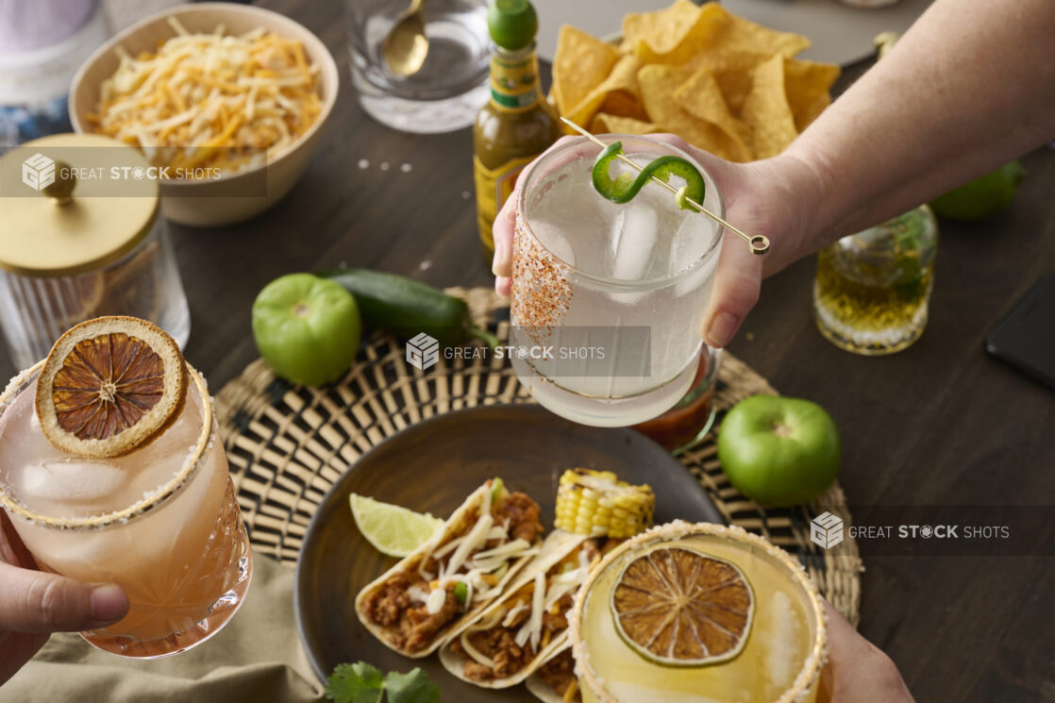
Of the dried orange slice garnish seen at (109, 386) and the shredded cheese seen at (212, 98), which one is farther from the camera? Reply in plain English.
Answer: Ranking the shredded cheese seen at (212, 98) and the dried orange slice garnish seen at (109, 386) by depth, the farther comes out as the shredded cheese.
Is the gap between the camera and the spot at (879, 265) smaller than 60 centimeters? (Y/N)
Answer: N
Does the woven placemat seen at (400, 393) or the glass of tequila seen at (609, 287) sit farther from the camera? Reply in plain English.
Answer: As for the woven placemat seen at (400, 393) and the glass of tequila seen at (609, 287), the farther away is the woven placemat.
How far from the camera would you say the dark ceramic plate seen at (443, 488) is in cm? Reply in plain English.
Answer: From the viewpoint of this photo, the dark ceramic plate seen at (443, 488) is 81.1 centimeters away.
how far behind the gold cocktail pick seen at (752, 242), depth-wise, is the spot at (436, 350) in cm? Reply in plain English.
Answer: Seen from the camera, the spot at (436, 350) lies further off than the gold cocktail pick seen at (752, 242) by about 26.1 centimeters.
